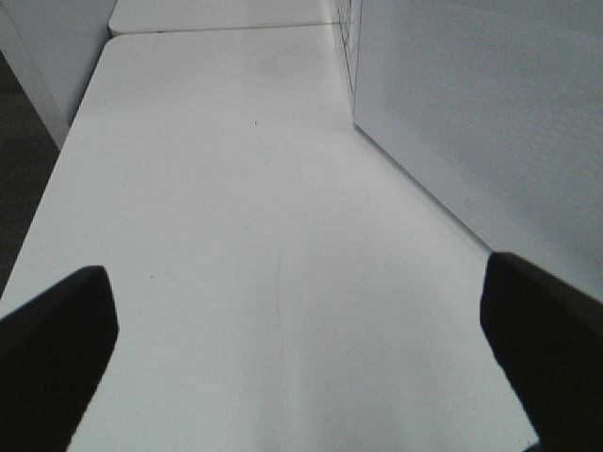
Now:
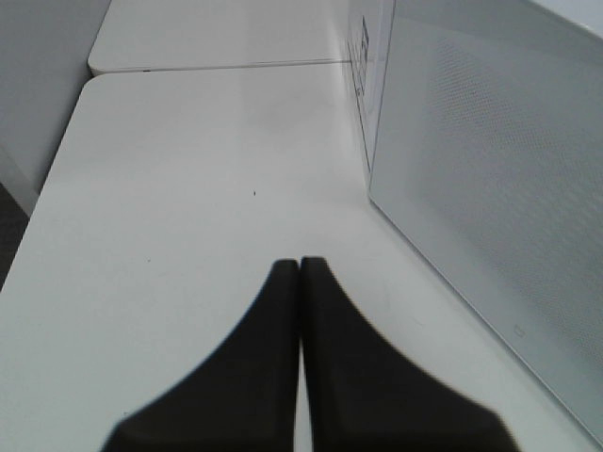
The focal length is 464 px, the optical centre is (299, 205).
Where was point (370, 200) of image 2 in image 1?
[355, 124]
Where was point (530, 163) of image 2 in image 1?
[468, 45]
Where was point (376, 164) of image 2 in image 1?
[358, 87]
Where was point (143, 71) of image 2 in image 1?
[157, 32]
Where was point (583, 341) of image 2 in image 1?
[515, 192]
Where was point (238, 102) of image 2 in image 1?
[241, 55]
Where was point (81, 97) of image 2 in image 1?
[104, 53]
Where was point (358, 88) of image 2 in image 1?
[345, 40]
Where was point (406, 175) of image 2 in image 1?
[381, 89]
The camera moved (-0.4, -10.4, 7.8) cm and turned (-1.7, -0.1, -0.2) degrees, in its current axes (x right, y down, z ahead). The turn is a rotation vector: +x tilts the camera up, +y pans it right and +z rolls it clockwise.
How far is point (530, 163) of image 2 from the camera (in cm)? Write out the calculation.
Same point in image 1: (468, 45)
Lens distortion: small
Corrected for the turn = (468, 45) rotated by (1.7, 0.1, 0.2) degrees = (471, 30)
Shift in y = 30 - 163 = -133 px
Pixels from centre = 30 - 205 = -175 px
Depth = (focal length * move down - pixels from centre * move ahead) / shift = (464 * (-10.4) - (-175) * 7.8) / (-133) = (-4825.6 - (-1365)) / (-133) = -3460.6 / (-133) = 26.0 cm
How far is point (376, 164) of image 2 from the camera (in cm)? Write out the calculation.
Same point in image 1: (358, 87)
Lens distortion: small
Corrected for the turn = (358, 87) rotated by (1.7, 0.1, 0.2) degrees = (360, 72)
Shift in y = 72 - 164 = -92 px
Pixels from centre = 72 - 205 = -133 px
Depth = (focal length * move down - pixels from centre * move ahead) / shift = (464 * (-10.4) - (-133) * 7.8) / (-92) = (-4825.6 - (-1037.4)) / (-92) = -3788.2 / (-92) = 41.2 cm
